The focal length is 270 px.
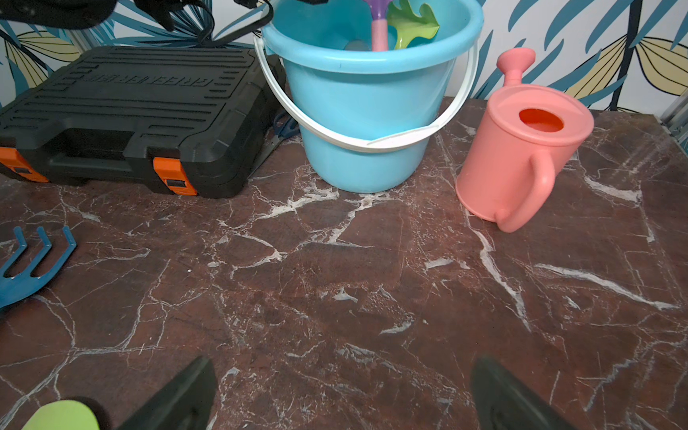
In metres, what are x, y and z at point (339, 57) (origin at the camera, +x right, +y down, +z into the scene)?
(-0.004, -0.114, 0.208)

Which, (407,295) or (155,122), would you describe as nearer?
(407,295)

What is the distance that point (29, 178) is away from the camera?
375mm

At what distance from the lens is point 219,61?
1.456 feet

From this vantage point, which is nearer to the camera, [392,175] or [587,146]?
[392,175]

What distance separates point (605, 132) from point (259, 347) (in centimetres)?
58.8

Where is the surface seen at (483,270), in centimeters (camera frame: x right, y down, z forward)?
(15.6, 5.7, 30.1)

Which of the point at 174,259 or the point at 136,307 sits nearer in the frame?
the point at 136,307

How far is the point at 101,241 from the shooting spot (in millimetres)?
333

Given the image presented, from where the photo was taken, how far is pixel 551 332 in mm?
260

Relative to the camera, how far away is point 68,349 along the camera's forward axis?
26.0 centimetres

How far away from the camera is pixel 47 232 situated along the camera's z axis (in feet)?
1.125

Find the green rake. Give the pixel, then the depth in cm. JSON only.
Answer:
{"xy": [415, 22], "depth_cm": 32.4}

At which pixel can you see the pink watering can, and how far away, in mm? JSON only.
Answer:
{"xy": [519, 147], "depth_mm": 260}

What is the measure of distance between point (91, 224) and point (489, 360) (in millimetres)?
463

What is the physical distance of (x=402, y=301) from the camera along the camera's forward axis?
0.923 feet

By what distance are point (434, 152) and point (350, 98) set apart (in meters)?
0.219

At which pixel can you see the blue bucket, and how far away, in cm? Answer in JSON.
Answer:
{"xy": [372, 61], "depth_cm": 20.6}

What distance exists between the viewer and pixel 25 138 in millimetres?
335

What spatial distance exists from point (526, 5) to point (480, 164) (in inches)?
12.13
